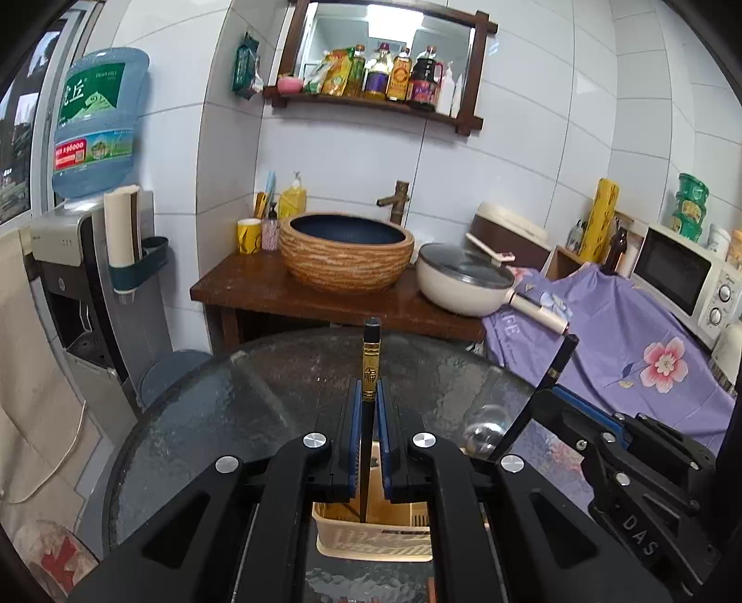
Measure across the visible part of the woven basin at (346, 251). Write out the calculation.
Real size ≈ 34.9 cm
Edge pixels: (278, 247), (410, 258)
Apparent size = √((410 - 278)² + (258 - 247)²) = 132 px
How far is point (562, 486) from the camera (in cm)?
31.3
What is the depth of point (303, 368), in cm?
48.6
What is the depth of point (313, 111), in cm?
81.5
